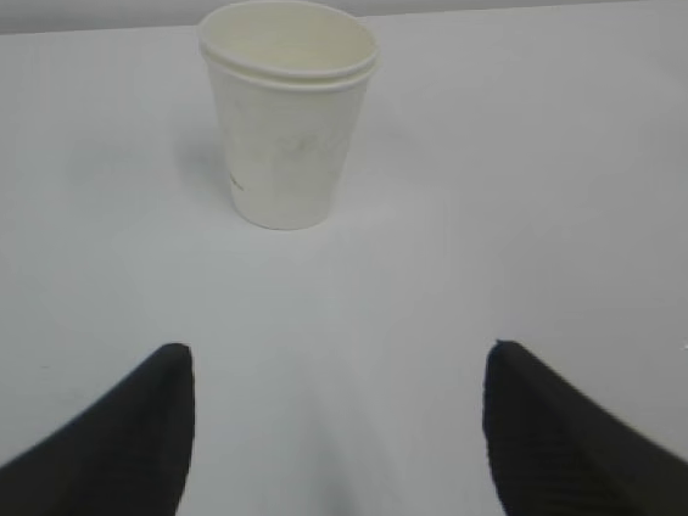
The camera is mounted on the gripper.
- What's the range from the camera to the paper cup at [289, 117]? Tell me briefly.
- 0.244 m from the camera.
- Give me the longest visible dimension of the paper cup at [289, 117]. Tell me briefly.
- That's around 0.105 m.
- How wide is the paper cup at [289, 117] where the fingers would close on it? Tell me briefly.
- Approximately 0.064 m.
